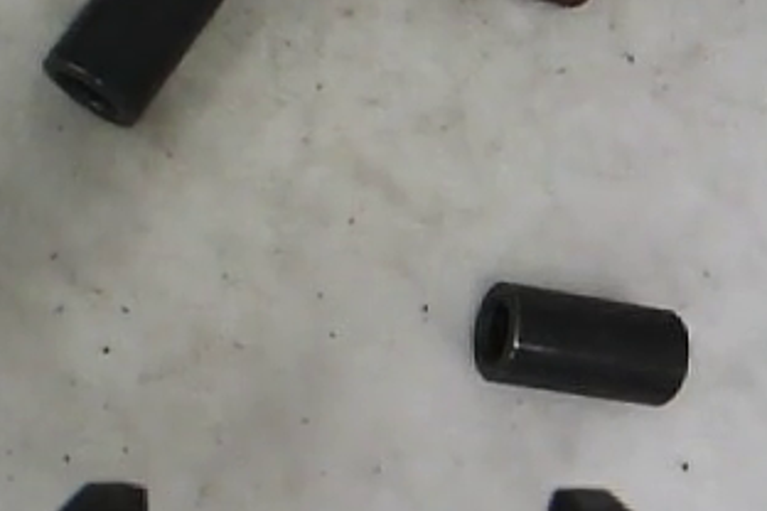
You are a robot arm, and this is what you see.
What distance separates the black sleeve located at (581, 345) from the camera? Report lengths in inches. 8.1 inches
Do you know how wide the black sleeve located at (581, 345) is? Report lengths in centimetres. 1.7 centimetres
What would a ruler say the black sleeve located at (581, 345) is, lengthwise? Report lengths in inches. 1.4 inches
